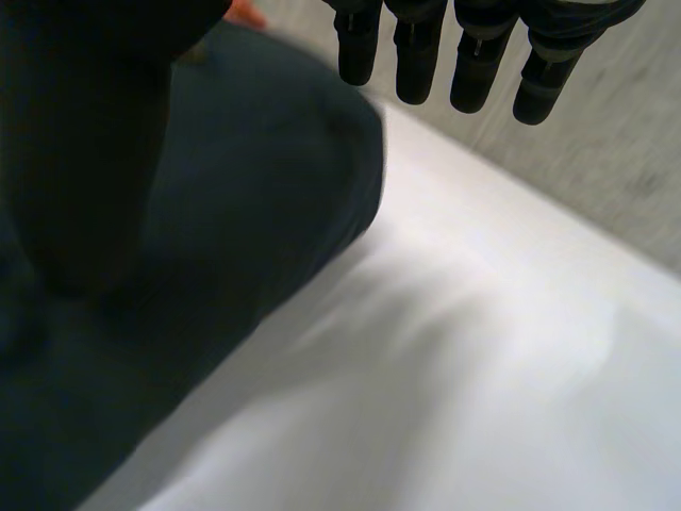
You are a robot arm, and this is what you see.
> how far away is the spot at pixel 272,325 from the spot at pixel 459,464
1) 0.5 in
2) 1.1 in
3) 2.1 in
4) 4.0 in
4) 4.0 in
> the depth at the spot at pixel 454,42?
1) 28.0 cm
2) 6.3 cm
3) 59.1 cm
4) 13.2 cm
3) 59.1 cm
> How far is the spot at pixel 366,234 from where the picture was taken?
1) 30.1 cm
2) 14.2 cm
1) 30.1 cm
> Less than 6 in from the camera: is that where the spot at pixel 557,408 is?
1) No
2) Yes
1) No
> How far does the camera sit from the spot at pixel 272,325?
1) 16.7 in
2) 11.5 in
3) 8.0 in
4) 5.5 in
3) 8.0 in
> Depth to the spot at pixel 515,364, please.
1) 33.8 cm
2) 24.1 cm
2) 24.1 cm
